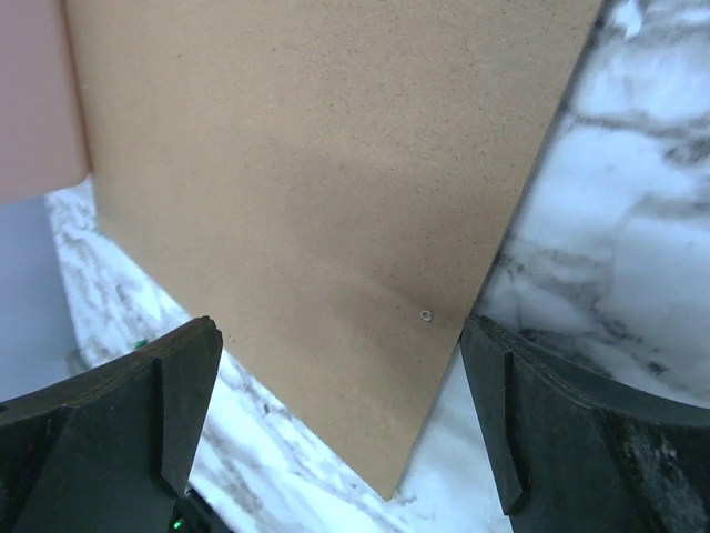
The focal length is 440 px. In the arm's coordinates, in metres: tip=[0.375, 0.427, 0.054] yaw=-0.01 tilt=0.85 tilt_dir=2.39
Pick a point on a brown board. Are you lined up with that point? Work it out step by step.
Brown board: at (312, 163)
Spot straight below the gripper: (388, 301)
Error right in the picture ~ -0.036 m
Error up in the picture ~ 0.051 m
Picture right, in the arm's axes = (cos(yaw), sin(yaw)) = (cos(-0.01), sin(-0.01)) = (1.000, -0.010)
Picture up, in the arm's axes = (-sin(yaw), cos(yaw)) = (0.010, 1.000)
Move = error right * picture right + error up * picture up = -0.036 * (1.000, -0.010) + 0.051 * (0.010, 1.000) = (-0.035, 0.051) m
Target = tip + move = (0.375, 0.427) + (-0.035, 0.051) = (0.340, 0.478) m
Length of the move = sqrt((-0.035)**2 + 0.051**2) = 0.062 m
Lined up (within 0.02 m)? 0.062 >= 0.02, so no
